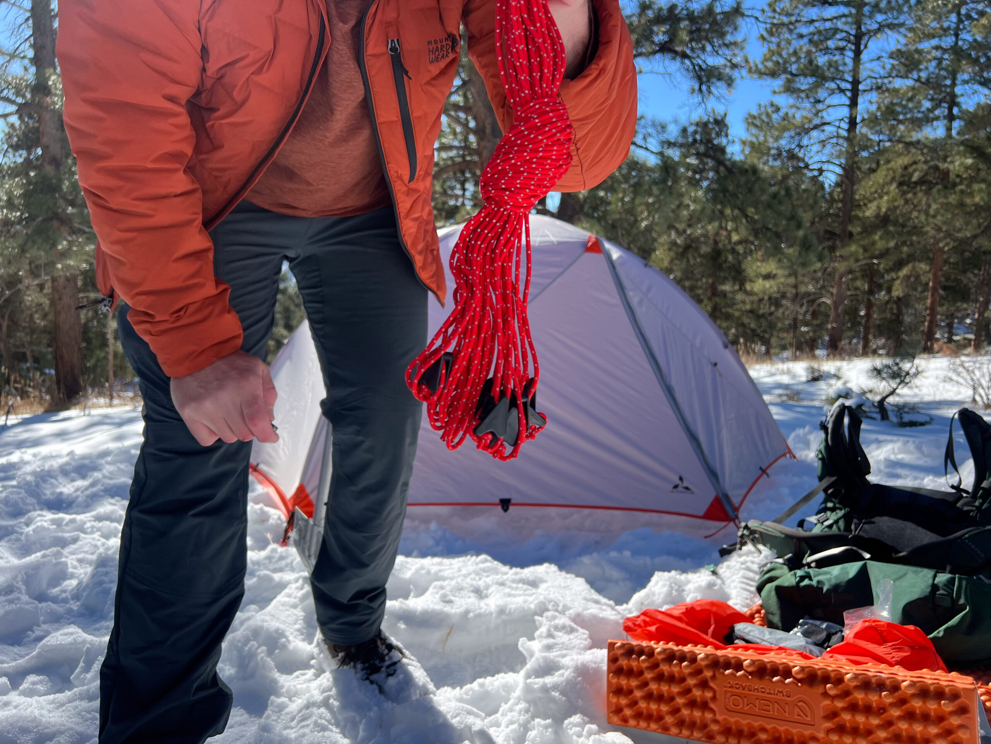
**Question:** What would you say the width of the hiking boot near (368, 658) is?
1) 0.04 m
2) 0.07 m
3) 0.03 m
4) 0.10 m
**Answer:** 4

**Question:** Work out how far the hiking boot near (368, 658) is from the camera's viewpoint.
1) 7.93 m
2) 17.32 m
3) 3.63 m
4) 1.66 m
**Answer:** 4

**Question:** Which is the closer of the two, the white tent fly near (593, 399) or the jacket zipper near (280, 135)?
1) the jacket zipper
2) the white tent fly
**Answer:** 1

